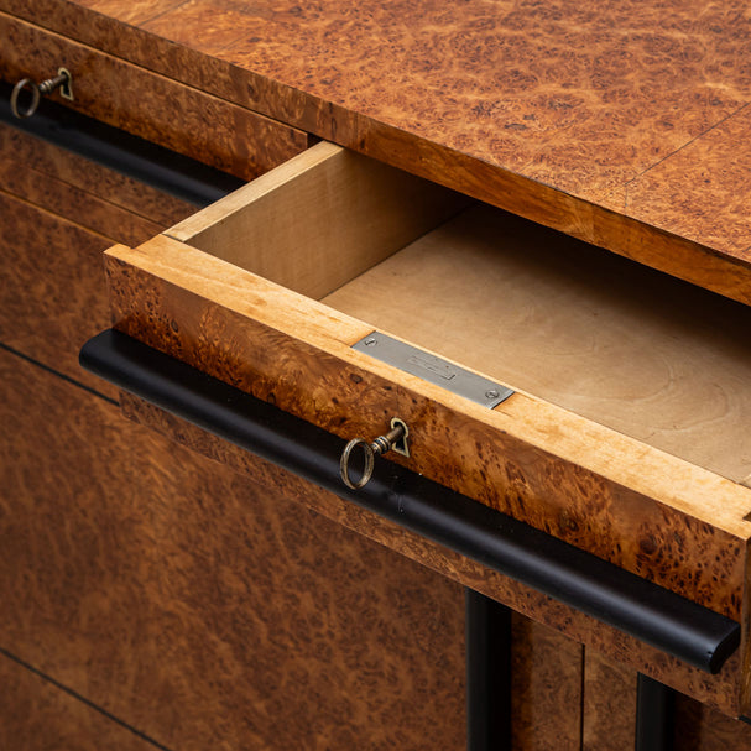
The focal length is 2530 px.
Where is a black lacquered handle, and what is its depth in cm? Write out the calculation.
Location: (421, 504)
Edges: (84, 345), (728, 652)
Size in the image = sqrt((728 - 84)^2 + (652 - 345)^2) = 713 px
Real size: about 40.0 cm
Depth = focal length * real size / size in the image = 2530 * 40.0 / 713 = 141.9 cm
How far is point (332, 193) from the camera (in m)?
1.62
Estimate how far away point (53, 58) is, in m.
1.78
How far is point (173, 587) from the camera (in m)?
2.00
